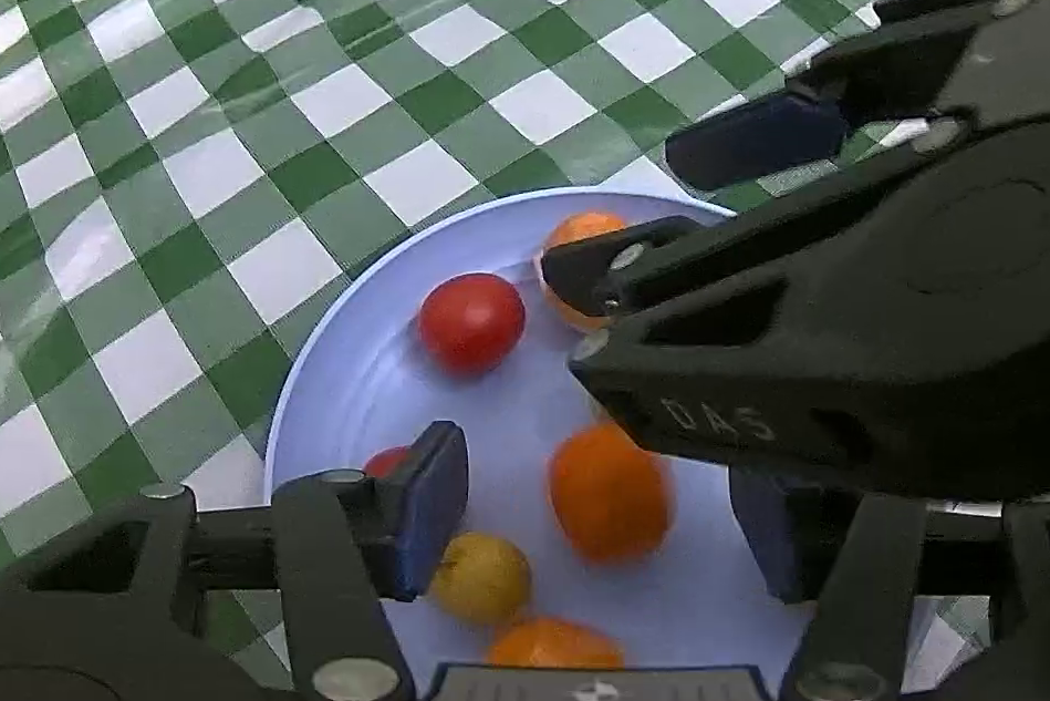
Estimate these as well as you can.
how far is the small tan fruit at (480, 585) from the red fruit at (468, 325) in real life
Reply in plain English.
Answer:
The real-world distance between the red fruit at (468, 325) and the small tan fruit at (480, 585) is approximately 8.2 centimetres.
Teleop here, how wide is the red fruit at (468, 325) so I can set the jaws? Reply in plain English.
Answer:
For the red fruit at (468, 325), the width is 3.3 centimetres.
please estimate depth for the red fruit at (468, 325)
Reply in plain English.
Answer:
The red fruit at (468, 325) is at a depth of 25.2 centimetres.
